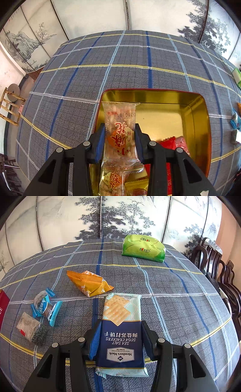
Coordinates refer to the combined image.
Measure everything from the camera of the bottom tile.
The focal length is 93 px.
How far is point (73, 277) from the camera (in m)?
0.14
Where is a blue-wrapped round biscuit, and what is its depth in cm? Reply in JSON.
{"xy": [45, 309], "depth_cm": 10.6}
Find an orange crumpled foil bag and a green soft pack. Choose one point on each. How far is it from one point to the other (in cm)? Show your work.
Orange crumpled foil bag: at (90, 285), depth ≈ 14.0 cm
Green soft pack: at (143, 249), depth ≈ 23.8 cm
Offset in the image plane ≈ 16.7 cm
Depth offset = 23.8 - 14.0 = 9.8 cm
Total distance = sqrt(offset in the image plane^2 + depth offset^2) = sqrt(16.7^2 + 9.8^2) = 19.4 cm
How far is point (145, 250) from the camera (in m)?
0.24
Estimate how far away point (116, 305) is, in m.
0.13
